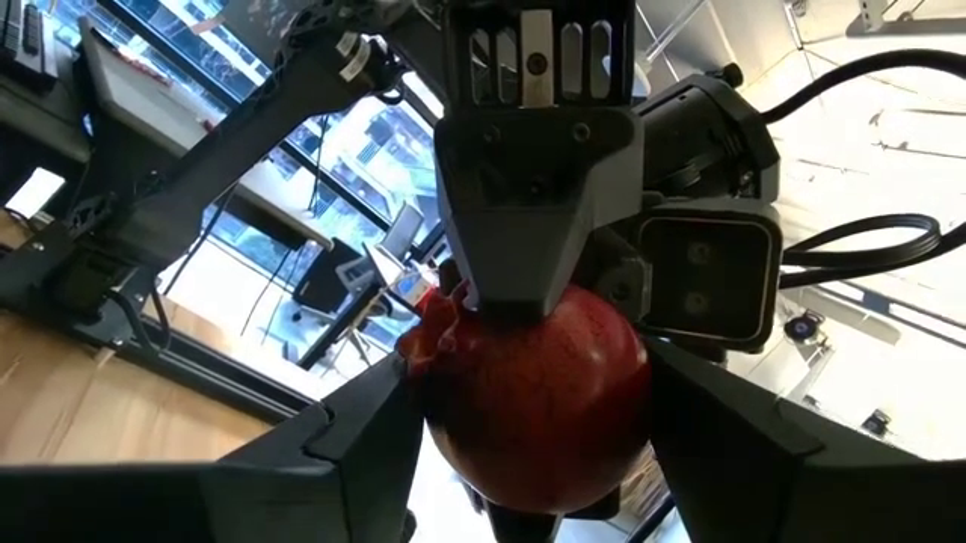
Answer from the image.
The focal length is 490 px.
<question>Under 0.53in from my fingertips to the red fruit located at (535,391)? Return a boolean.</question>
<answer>False</answer>
